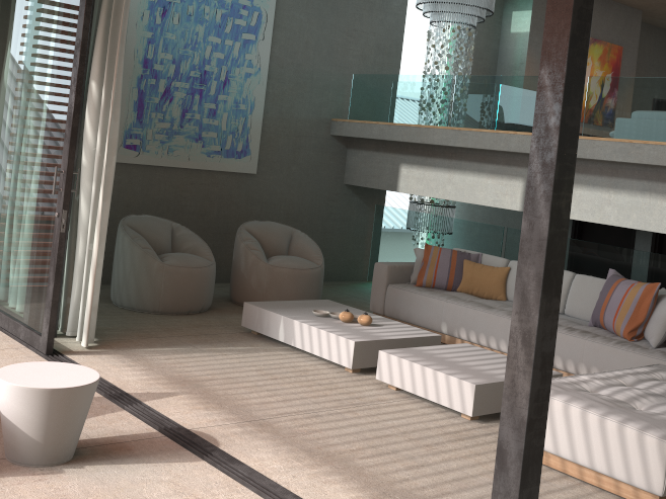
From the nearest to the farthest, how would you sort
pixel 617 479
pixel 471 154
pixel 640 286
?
1. pixel 617 479
2. pixel 640 286
3. pixel 471 154

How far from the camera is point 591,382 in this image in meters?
5.33

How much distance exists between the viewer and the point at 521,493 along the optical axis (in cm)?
331

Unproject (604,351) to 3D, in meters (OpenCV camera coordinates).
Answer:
(2.01, 0.75, 6.66)

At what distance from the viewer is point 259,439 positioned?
16.4 ft

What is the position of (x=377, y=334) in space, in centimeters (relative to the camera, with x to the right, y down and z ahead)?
(34, 64, 686)

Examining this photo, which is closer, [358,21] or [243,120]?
[243,120]

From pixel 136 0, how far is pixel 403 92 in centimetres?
308

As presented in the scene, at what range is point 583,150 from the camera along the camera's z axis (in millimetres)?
7868

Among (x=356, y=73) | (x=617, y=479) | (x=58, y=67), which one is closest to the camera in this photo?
(x=617, y=479)

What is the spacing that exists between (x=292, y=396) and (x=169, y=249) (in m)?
3.04

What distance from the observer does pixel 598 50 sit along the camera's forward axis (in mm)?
12855

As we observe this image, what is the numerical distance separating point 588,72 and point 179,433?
973cm

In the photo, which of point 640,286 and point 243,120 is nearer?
point 640,286

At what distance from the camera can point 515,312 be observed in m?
3.31

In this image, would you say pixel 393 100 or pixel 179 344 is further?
pixel 393 100

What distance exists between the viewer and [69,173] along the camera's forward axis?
612 centimetres

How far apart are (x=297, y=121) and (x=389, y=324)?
3754mm

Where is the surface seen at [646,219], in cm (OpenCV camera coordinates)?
(273, -26, 772)

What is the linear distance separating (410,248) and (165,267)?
3.66m

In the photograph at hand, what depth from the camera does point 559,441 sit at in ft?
16.0

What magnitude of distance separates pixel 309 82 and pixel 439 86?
1643mm

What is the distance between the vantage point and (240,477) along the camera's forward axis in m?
4.44
